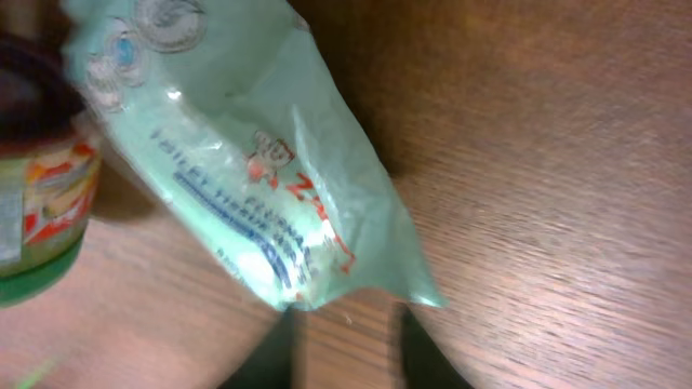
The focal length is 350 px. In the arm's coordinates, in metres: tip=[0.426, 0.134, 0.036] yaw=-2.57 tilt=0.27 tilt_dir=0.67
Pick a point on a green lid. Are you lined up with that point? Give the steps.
Green lid: pixel (23, 285)
Where the gripper would land: (372, 240)
Gap right in the picture ≈ -0.125 m
Gap up in the picture ≈ -0.017 m
Picture right, in the arm's axes = (cos(yaw), sin(yaw)) = (cos(-2.57), sin(-2.57)) = (-0.841, -0.541)
Picture up, in the arm's axes = (-sin(yaw), cos(yaw)) = (0.541, -0.841)
Move = gap right · picture right + gap up · picture up = -0.125 · (-0.841, -0.541) + (-0.017) · (0.541, -0.841) = (0.096, 0.082) m
Target = tip + move = (0.426, 0.134) + (0.096, 0.082) = (0.522, 0.216) m
Distance to move = √(0.096² + 0.082²) = 0.126 m
Lined up (within 0.02 m)? 0.126 ≥ 0.02, so no
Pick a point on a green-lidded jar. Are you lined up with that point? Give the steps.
Green-lidded jar: pixel (49, 146)
Where the gripper would land: (372, 240)
Gap right in the picture ≈ -0.105 m
Gap up in the picture ≈ 0.036 m
Picture right, in the arm's axes = (cos(yaw), sin(yaw)) = (cos(-2.57), sin(-2.57)) = (-0.841, -0.541)
Picture up, in the arm's axes = (-sin(yaw), cos(yaw)) = (0.541, -0.841)
Move = gap right · picture right + gap up · picture up = -0.105 · (-0.841, -0.541) + 0.036 · (0.541, -0.841) = (0.108, 0.027) m
Target = tip + move = (0.426, 0.134) + (0.108, 0.027) = (0.534, 0.161) m
Distance to move = √(0.108² + 0.027²) = 0.111 m
Lined up (within 0.02 m)? 0.111 ≥ 0.02, so no
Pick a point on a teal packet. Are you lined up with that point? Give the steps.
Teal packet: pixel (200, 74)
Where the gripper would land: (372, 240)
Gap right in the picture ≈ -0.039 m
Gap up in the picture ≈ 0.062 m
Picture right, in the arm's axes = (cos(yaw), sin(yaw)) = (cos(-2.57), sin(-2.57)) = (-0.841, -0.541)
Picture up, in the arm's axes = (-sin(yaw), cos(yaw)) = (0.541, -0.841)
Move = gap right · picture right + gap up · picture up = -0.039 · (-0.841, -0.541) + 0.062 · (0.541, -0.841) = (0.066, -0.031) m
Target = tip + move = (0.426, 0.134) + (0.066, -0.031) = (0.492, 0.103) m
Distance to move = √(0.066² + (-0.031)²) = 0.073 m
Lined up (within 0.02 m)? 0.073 ≥ 0.02, so no
